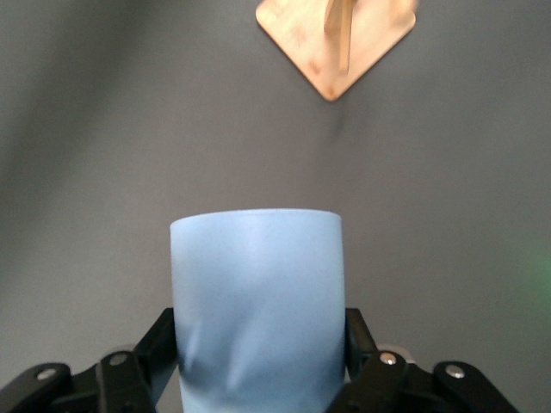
Report the point-to-point distance between the point at (485, 110) and the cup at (256, 301). Measure in inches.
20.4 inches
